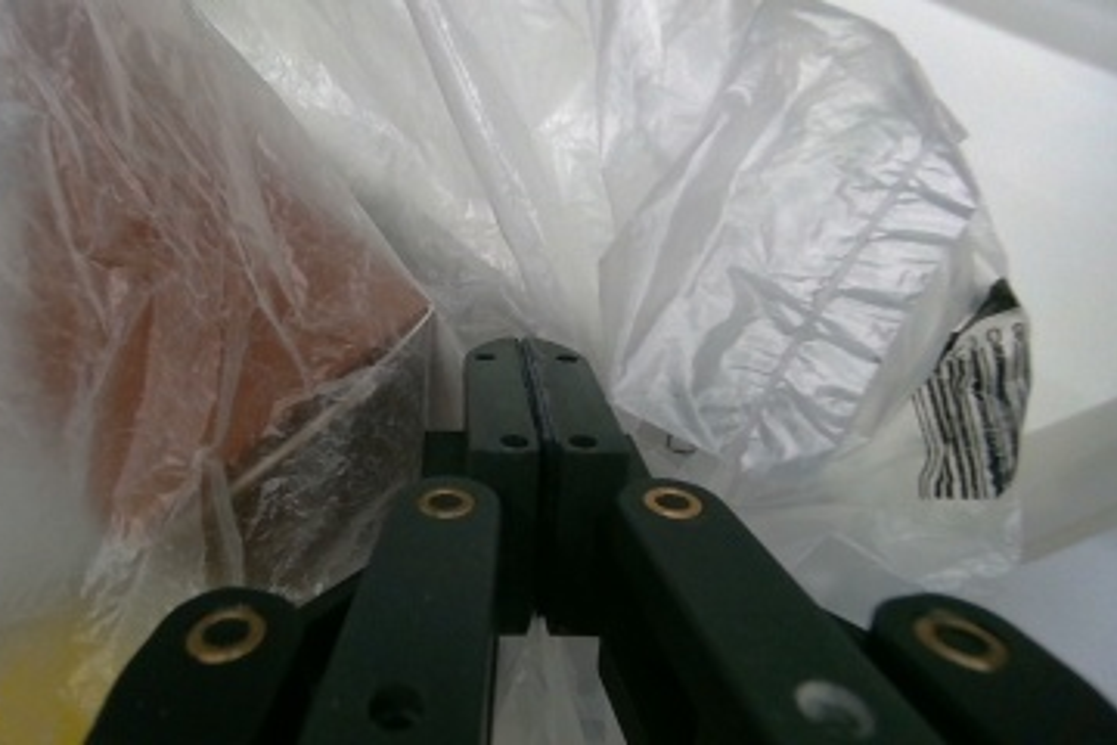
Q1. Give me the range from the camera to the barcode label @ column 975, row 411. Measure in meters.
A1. Close to 0.125 meters.

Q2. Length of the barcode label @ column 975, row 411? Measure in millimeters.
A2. Somewhere around 35 millimeters.

